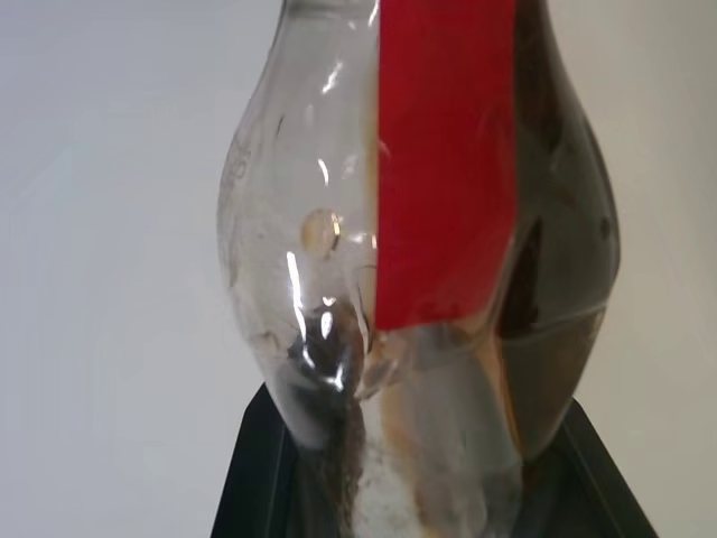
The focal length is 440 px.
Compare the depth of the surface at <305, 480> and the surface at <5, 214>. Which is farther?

The surface at <5, 214>

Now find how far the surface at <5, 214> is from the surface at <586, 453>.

0.340 m

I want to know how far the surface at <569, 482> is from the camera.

0.068 m

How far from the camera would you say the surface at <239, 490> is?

0.064 m

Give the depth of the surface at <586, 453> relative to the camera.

0.071 m

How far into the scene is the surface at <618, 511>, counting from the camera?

0.063 m

